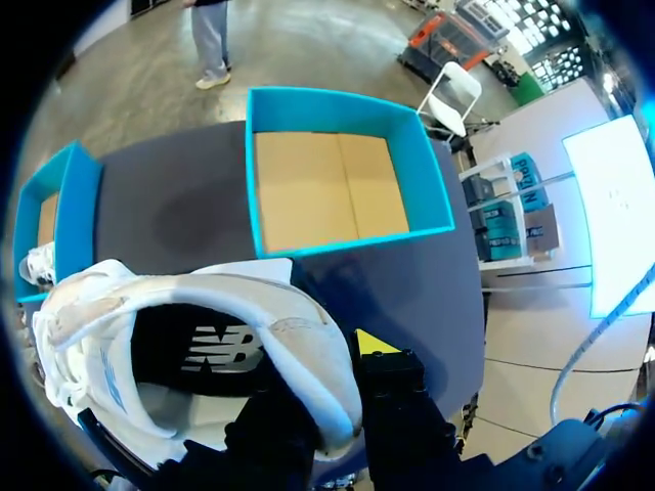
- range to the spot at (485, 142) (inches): 72.7
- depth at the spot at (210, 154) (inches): 14.0
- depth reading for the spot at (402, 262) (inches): 19.9
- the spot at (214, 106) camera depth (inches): 41.7
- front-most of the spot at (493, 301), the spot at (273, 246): spot at (273, 246)
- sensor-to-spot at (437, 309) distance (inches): 21.1
